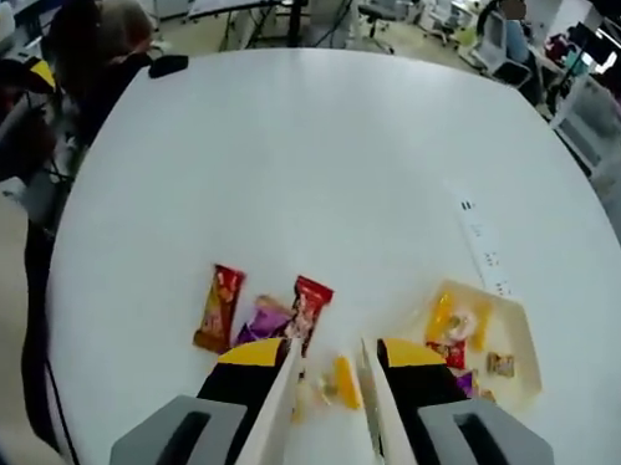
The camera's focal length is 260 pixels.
From where the camera stands, is the white table seen at (304, 159) or the tray seen at (524, 348) closer?
The tray.
Checking: how far is the white table seen at (304, 159) from the spot at (169, 256)?
206 mm.
the depth at the spot at (234, 137)?
349 mm.
What's the 3D distance the spot at (507, 404) to the tray seen at (524, 348)?
69 mm.
From the camera, how far is the spot at (459, 274)?
272 mm.
